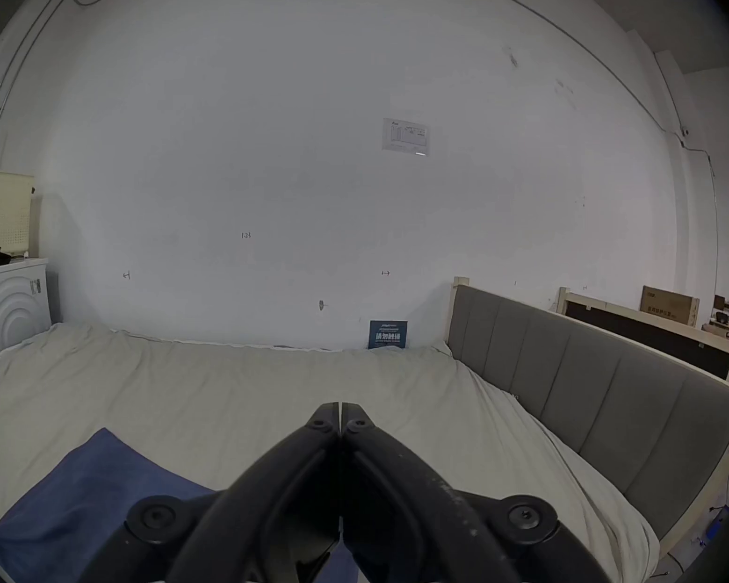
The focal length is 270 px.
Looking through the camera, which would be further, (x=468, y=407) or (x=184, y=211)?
(x=184, y=211)

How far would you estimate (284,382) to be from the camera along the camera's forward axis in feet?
2.487

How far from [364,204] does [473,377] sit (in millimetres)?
798

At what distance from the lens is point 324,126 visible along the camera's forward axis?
996 millimetres

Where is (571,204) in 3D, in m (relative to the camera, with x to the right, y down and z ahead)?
(1.342, -0.549, 1.318)

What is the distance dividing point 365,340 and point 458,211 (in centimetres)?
74.2

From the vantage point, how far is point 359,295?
3.765 ft

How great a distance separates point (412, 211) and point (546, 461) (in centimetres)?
103.6

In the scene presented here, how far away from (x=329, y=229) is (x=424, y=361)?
25.76 inches

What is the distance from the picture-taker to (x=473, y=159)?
1147 mm

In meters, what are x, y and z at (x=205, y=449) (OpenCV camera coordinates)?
(-0.322, 0.329, 0.419)

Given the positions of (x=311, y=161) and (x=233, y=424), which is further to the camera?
(x=311, y=161)

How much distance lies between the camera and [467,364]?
94.3cm

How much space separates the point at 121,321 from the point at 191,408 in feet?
2.864

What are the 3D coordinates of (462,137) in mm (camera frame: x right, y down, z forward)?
(494, -754, 1119)

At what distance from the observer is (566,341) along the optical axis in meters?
0.526

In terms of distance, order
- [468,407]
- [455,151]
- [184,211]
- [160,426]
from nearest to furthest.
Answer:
[160,426] < [468,407] < [184,211] < [455,151]

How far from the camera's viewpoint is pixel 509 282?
1.291 metres

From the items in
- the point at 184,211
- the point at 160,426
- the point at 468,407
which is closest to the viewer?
the point at 160,426

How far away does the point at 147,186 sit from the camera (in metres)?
0.866

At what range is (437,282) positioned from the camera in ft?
3.959

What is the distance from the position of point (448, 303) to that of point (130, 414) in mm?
1274

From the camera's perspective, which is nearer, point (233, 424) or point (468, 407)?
point (233, 424)
